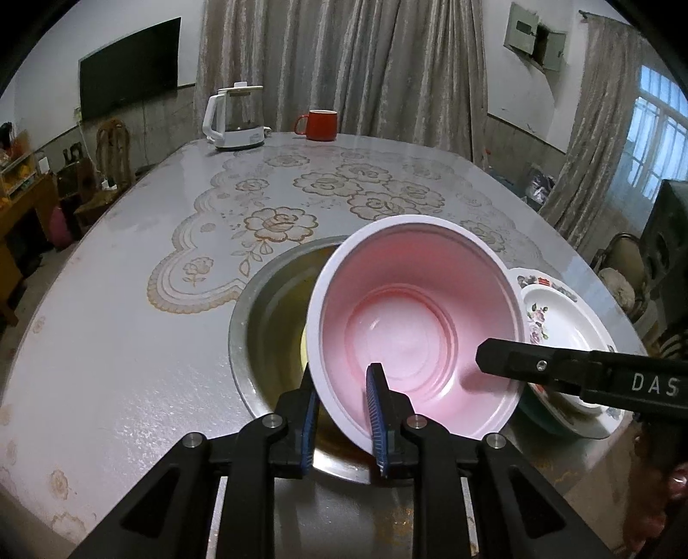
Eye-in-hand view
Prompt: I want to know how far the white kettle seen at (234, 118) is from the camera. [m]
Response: 0.497

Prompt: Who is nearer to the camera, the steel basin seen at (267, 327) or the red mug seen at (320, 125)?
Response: steel basin

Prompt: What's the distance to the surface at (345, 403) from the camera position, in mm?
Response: 112

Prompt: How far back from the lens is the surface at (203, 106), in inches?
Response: 50.1

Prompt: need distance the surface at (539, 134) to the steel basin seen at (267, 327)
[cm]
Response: 316.3

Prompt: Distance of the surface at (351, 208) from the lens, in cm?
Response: 35.9

